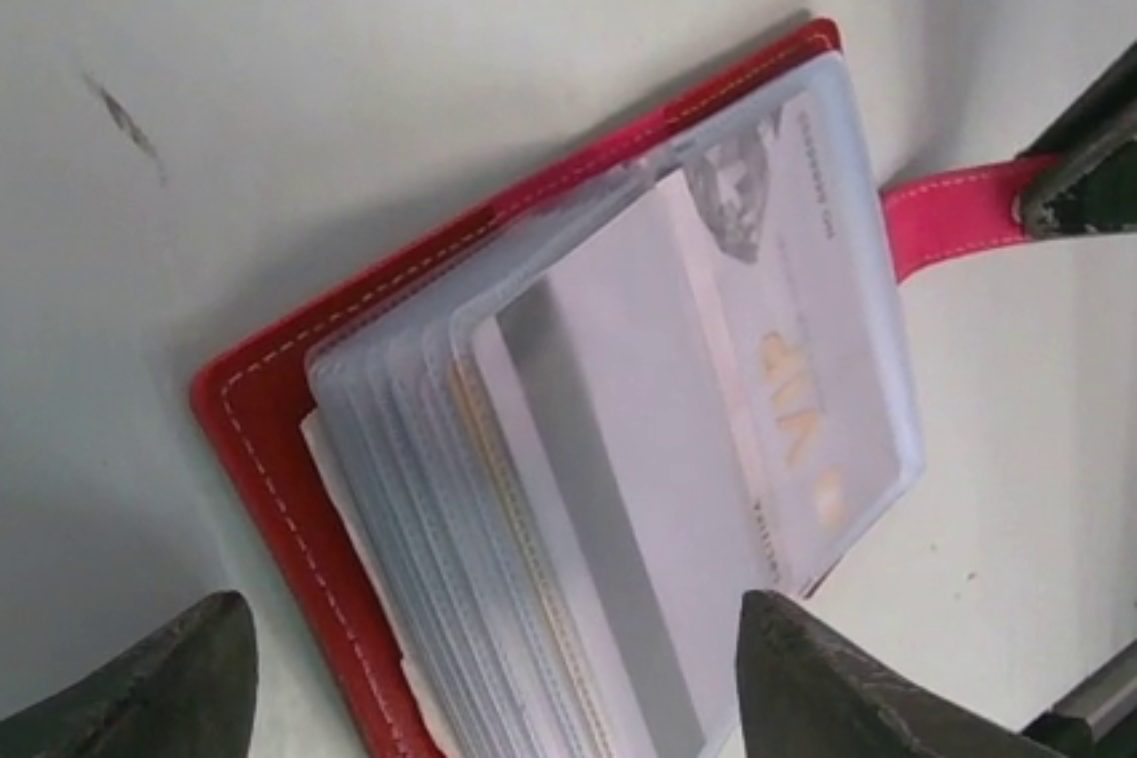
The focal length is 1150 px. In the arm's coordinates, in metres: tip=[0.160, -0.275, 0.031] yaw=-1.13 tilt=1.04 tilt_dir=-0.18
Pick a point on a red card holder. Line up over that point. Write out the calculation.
Red card holder: pixel (948, 212)
Going straight down, the gripper lands at: (447, 612)
Gap right in the picture ≈ 0.156 m
Gap up in the picture ≈ 0.068 m
Picture right, in the arm's axes = (cos(yaw), sin(yaw)) = (cos(-1.13), sin(-1.13)) = (0.427, -0.904)
Picture up, in the arm's axes = (-sin(yaw), cos(yaw)) = (0.904, 0.427)
Move = gap right * picture right + gap up * picture up = 0.156 * (0.427, -0.904) + 0.068 * (0.904, 0.427) = (0.128, -0.112) m
New position = tip + move = (0.160, -0.275) + (0.128, -0.112) = (0.288, -0.387) m
Distance to move = sqrt(0.128^2 + (-0.112)^2) = 0.170 m
Lined up to begin with (within 0.02 m)? 0.170 >= 0.02, so no
